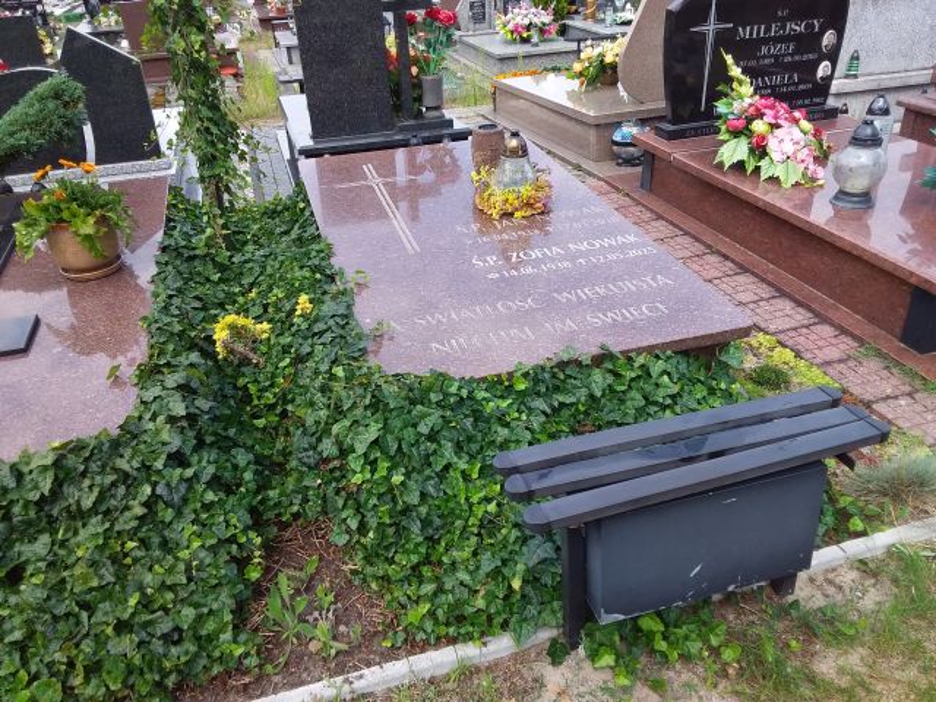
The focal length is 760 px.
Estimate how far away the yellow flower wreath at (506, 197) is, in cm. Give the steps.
Edge pixels: (473, 195), (551, 195)
Actual size ≈ 33.4 cm
Size in the image = 551 - 473 = 78 px
Distance from the camera = focal length · actual size / size in the image = 760 · 33.4 / 78 = 325.4 cm
